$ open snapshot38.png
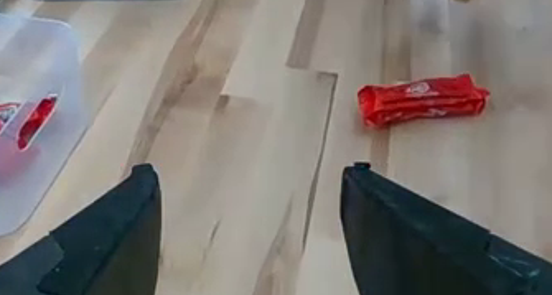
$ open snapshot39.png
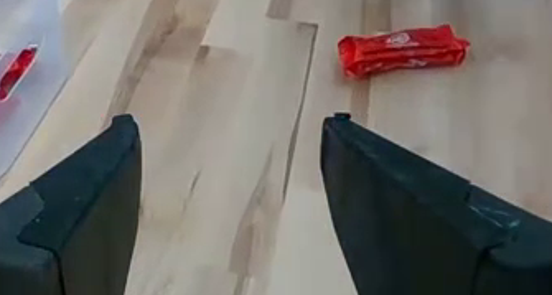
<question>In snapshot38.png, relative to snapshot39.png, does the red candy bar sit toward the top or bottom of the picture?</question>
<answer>bottom</answer>
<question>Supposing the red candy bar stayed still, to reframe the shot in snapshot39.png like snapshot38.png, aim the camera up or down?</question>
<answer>up</answer>
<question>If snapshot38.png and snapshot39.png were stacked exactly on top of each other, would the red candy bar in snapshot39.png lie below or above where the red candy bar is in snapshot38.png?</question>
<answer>above</answer>
